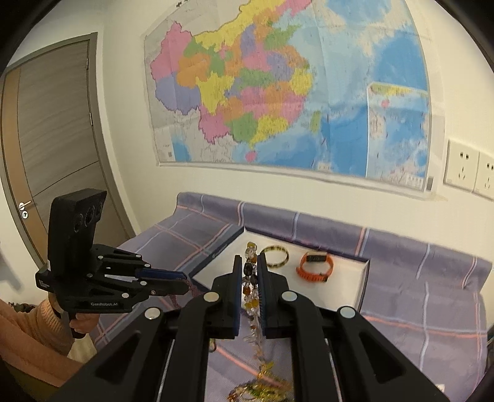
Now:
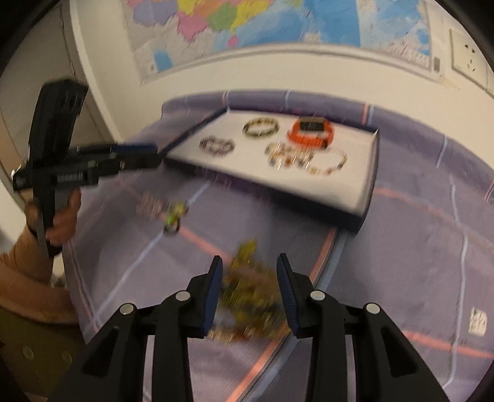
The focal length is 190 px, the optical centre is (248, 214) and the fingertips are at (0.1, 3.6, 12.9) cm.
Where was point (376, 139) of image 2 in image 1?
[367, 267]
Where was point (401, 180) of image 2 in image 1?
[381, 304]
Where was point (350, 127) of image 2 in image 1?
[346, 258]
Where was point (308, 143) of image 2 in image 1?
[313, 278]
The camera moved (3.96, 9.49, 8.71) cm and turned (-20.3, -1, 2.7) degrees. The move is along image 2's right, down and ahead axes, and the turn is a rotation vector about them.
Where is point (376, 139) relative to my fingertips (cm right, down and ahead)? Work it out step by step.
Match in image 1: (367, 267)
Lens distortion: too large to triangulate
Estimated depth ≈ 21.2 cm
Right of the camera ≈ 18.5 cm
Down from the camera ≈ -10.8 cm
From the fingertips = (right, down, depth) - fingertips = (18.5, -10.8, 21.2) - (0.1, 3.6, 12.9) = (18.4, -14.4, 8.3) cm
Between the fingers? no
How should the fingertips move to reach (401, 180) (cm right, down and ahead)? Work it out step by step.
Match in image 1: (381, 304)
Lens distortion: too large to triangulate
Estimated depth ≈ 18.2 cm
Right of the camera ≈ 19.8 cm
Down from the camera ≈ -4.3 cm
From the fingertips = (right, down, depth) - fingertips = (19.8, -4.3, 18.2) - (0.1, 3.6, 12.9) = (19.7, -7.9, 5.3) cm
Between the fingers? no
